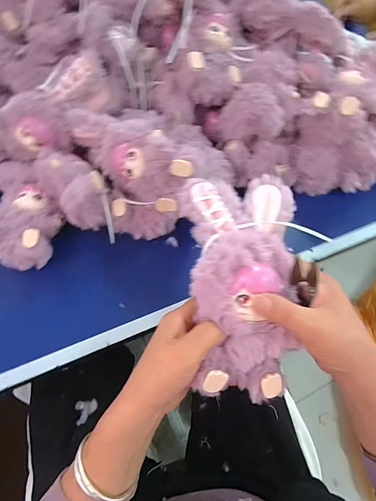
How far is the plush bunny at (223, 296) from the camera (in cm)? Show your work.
Endpoints: (250, 181), (262, 402)
Actual span ≈ 21.2 cm
Span in the image = √((262 − 250)² + (402 − 181)²) = 221 px
Focal length ≈ 310 px
Depth = focal length × actual span / span in the image = 310 × 21.2 / 221 = 29.7 cm
